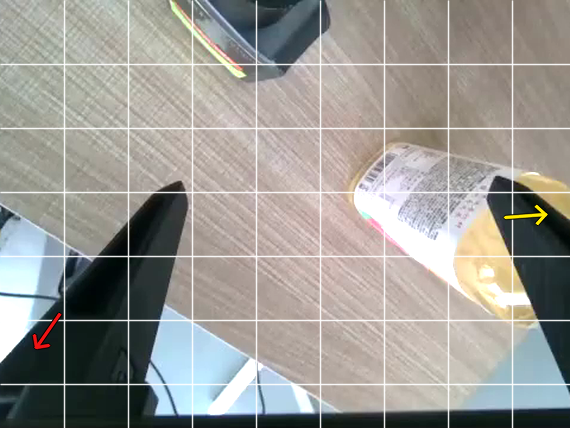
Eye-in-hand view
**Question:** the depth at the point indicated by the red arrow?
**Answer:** Depth: 6.9 cm.

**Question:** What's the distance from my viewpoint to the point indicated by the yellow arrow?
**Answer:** Roughly 9.8 cm from the viewpoint.

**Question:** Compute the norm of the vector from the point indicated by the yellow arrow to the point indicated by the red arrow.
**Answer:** They're about 11.7 cm apart.

